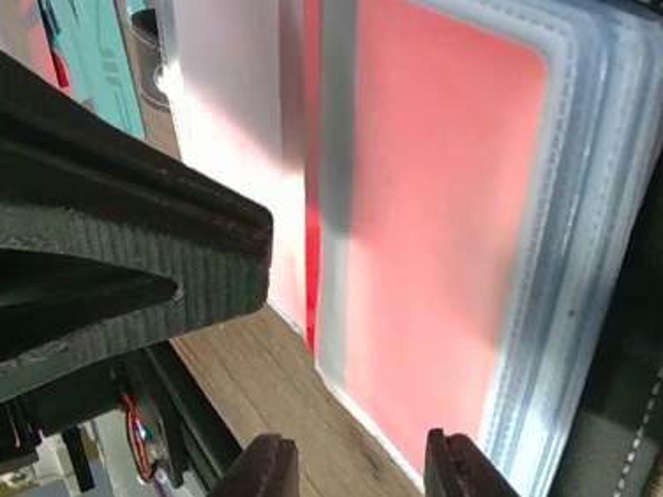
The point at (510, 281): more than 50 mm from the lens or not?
yep
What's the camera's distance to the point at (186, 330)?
The z-distance from the camera to the point at (186, 330) is 122 mm.
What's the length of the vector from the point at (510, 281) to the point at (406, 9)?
Taking depth into account, the point at (510, 281) and the point at (406, 9) are 41 mm apart.
